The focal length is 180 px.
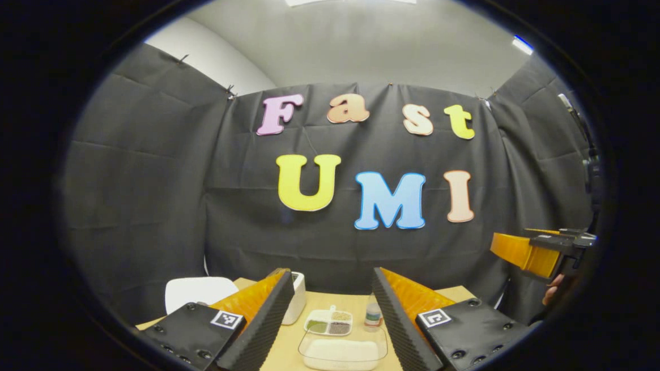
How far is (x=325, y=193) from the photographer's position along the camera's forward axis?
934 mm

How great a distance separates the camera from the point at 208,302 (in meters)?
0.385

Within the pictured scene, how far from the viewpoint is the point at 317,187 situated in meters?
0.952

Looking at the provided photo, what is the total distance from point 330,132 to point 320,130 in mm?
58

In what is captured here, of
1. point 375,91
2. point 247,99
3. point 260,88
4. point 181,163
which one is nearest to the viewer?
point 181,163

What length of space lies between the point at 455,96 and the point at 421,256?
4.053 ft

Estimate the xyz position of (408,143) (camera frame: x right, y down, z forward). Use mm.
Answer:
(431, -269, 913)

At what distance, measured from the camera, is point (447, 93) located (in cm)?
91.7

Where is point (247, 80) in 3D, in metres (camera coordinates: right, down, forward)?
(-1.112, -1.635, 1.865)

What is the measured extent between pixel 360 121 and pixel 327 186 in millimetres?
469

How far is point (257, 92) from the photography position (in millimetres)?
1138

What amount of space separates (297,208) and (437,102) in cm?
116.4

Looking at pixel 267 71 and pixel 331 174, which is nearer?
pixel 331 174

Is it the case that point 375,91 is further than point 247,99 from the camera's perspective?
No

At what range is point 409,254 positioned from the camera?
79.6 centimetres

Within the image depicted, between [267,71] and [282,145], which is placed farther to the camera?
[267,71]

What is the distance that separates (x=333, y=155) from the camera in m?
0.962

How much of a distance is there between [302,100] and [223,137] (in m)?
0.612

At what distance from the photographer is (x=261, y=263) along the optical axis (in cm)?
89.4

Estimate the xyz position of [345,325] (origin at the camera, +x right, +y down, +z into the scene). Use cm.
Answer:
(5.8, 58.3, 47.3)

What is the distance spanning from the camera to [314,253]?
2.883 feet

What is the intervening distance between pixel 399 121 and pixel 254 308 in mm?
1096

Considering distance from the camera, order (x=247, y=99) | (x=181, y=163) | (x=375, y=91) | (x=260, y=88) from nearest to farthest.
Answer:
(x=181, y=163) → (x=375, y=91) → (x=247, y=99) → (x=260, y=88)
